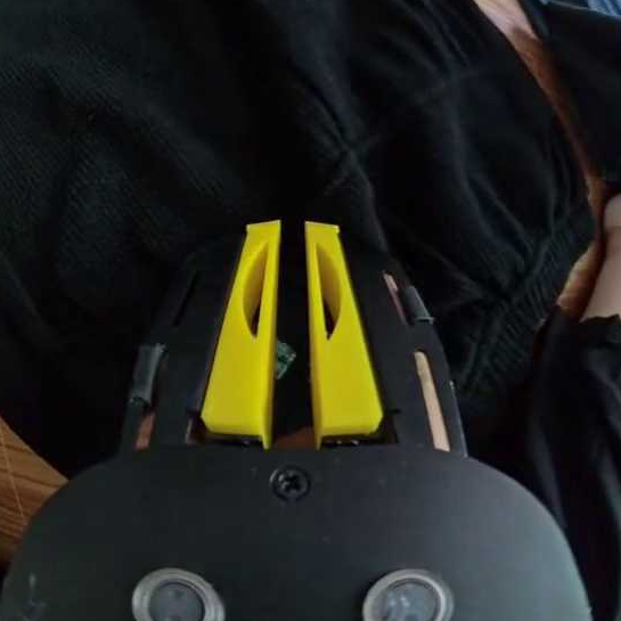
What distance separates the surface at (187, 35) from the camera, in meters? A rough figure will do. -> 0.18 m or so.
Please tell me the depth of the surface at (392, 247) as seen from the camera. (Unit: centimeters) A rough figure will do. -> The depth is 22 cm.
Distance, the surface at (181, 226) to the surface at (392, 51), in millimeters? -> About 223 mm.
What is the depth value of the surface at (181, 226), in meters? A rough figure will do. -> Estimated at 0.19 m.
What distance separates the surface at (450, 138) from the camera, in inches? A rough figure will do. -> Looks like 8 in.
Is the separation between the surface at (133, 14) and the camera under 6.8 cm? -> No.
